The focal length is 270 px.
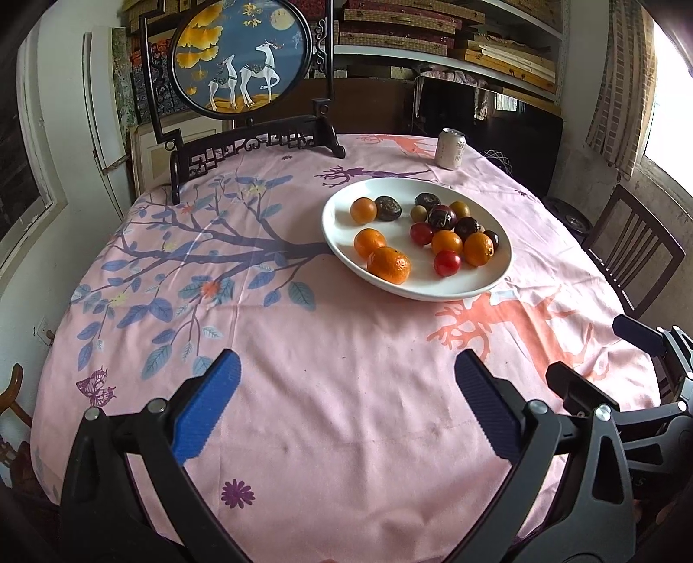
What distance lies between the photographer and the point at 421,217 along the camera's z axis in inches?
14.23

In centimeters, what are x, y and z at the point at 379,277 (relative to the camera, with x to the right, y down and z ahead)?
(3.2, 0.2, 26.2)

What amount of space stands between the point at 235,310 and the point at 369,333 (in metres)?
0.141

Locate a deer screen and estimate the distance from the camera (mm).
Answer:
[240,60], 370 mm

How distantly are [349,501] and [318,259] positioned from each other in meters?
0.258

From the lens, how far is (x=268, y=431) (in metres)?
0.181

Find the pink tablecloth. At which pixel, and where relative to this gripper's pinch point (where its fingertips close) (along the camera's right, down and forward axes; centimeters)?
(303, 389), offset (-3.6, 6.2, 7.8)

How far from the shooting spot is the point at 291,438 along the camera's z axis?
0.178m

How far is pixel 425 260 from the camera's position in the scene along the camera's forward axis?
1.049 ft

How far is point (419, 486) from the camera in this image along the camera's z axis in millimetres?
148

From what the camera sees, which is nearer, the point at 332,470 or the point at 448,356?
the point at 332,470

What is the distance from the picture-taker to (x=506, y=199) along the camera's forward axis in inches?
18.10

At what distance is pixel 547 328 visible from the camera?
0.249 metres

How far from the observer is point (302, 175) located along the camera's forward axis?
1.571ft

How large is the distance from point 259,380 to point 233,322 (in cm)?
7.2

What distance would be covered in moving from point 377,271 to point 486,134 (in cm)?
132.8

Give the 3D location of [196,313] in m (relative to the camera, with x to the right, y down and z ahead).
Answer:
(-0.165, 0.043, 0.257)

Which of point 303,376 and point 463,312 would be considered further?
point 463,312

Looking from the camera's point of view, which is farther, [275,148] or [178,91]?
[275,148]
